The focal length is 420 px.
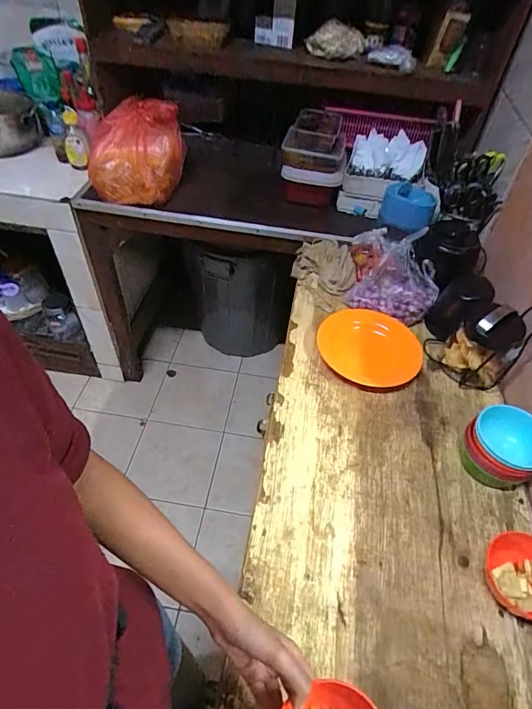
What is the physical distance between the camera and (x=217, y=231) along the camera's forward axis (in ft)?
3.62

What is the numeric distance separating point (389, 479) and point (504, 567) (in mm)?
193

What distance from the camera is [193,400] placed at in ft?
5.45

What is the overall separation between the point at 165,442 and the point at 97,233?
2.456 ft

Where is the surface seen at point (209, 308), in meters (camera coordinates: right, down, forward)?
(-0.215, -0.174, 1.596)

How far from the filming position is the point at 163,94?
4.007 ft

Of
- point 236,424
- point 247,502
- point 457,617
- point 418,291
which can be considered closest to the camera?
point 457,617

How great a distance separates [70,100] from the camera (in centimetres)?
120.4

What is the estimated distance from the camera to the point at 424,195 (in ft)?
3.22

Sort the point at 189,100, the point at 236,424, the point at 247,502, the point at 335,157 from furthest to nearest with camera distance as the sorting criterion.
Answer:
1. the point at 236,424
2. the point at 247,502
3. the point at 189,100
4. the point at 335,157

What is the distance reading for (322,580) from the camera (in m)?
0.59

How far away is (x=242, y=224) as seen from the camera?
1085mm

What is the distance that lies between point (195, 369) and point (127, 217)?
0.75m

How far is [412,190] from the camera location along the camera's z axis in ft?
3.31

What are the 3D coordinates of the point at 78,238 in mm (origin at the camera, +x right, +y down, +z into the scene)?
(-533, -330, 1202)

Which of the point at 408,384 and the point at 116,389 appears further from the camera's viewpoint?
the point at 116,389

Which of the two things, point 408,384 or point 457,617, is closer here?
point 457,617

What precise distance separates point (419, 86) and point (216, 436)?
1.22 m

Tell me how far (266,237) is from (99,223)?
463 mm

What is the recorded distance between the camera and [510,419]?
2.267ft

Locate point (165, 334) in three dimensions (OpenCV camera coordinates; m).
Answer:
(-0.426, -0.085, 1.799)

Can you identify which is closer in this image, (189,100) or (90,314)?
(189,100)

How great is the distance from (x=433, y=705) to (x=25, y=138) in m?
1.55
